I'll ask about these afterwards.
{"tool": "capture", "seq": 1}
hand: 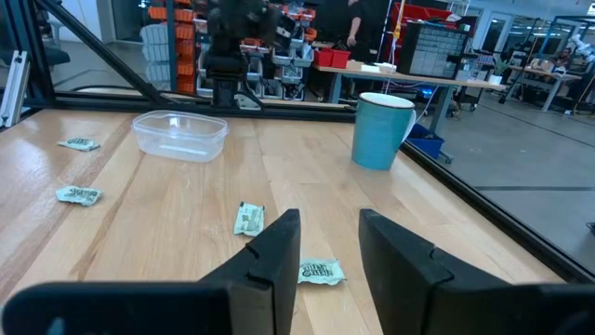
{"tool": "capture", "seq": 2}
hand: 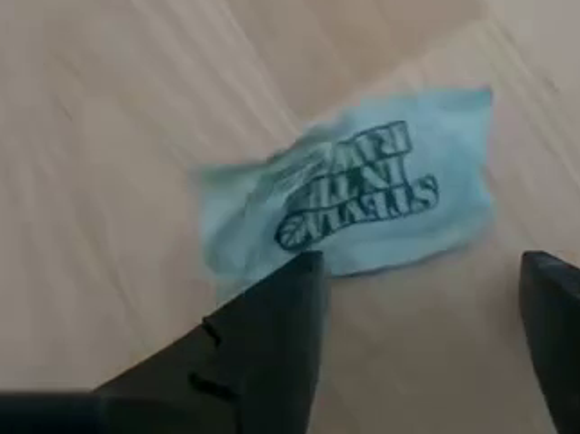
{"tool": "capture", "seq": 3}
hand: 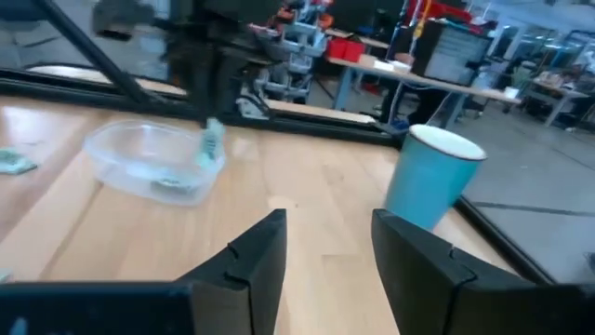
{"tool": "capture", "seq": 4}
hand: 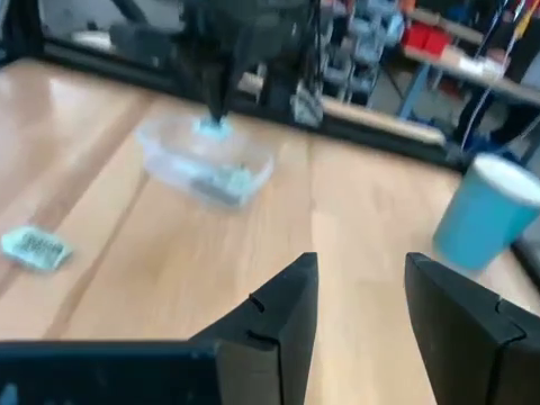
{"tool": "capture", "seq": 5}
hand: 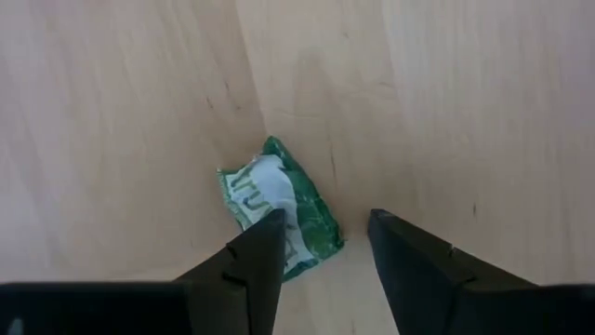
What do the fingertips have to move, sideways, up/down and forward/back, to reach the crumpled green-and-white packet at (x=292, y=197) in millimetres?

left by 13, then up by 11, then back by 4

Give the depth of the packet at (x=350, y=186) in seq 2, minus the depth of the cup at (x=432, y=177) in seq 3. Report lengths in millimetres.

-242

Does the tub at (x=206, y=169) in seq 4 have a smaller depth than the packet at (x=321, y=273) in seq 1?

Nope.

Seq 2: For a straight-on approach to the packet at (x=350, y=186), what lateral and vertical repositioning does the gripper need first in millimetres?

left by 13, then up by 13

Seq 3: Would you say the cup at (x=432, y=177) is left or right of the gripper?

right

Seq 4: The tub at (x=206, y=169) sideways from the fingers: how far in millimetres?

left by 137

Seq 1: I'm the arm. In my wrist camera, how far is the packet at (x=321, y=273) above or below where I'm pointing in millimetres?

down by 145

